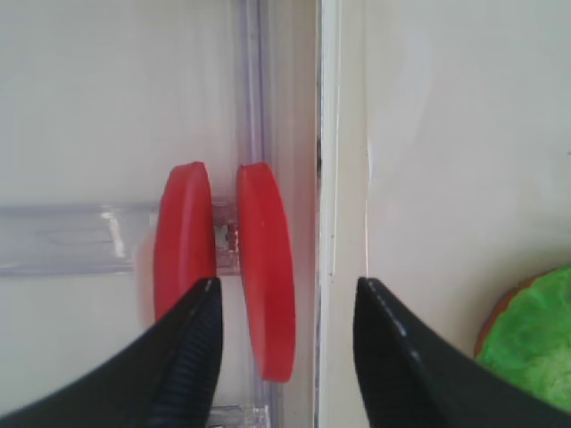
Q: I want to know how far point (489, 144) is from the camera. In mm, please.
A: ~203 millimeters
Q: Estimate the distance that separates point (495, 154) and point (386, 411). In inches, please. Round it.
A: ~6 inches
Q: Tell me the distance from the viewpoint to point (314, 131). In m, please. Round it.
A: ~0.20 meters
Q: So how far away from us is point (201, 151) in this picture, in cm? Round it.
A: ~20 centimeters
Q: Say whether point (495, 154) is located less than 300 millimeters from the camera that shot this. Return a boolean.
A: true
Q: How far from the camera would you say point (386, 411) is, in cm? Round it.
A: ~9 centimeters
